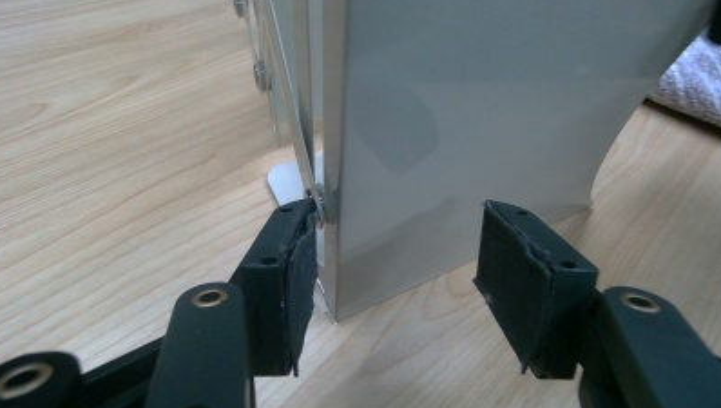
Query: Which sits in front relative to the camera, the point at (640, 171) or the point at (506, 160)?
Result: the point at (506, 160)
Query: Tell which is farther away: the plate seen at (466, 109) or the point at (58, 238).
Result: the point at (58, 238)
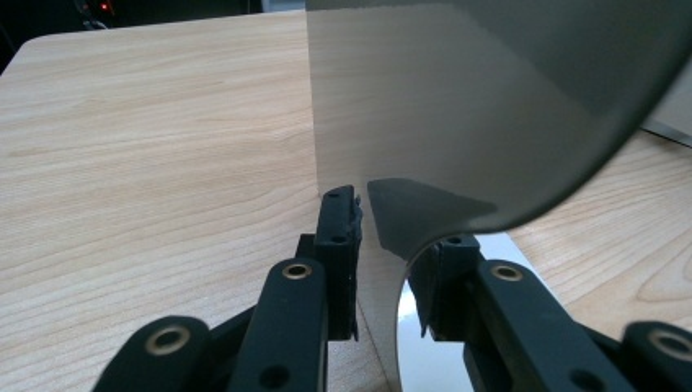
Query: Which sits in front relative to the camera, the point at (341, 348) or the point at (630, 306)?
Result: the point at (341, 348)
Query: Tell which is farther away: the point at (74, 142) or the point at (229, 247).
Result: the point at (74, 142)
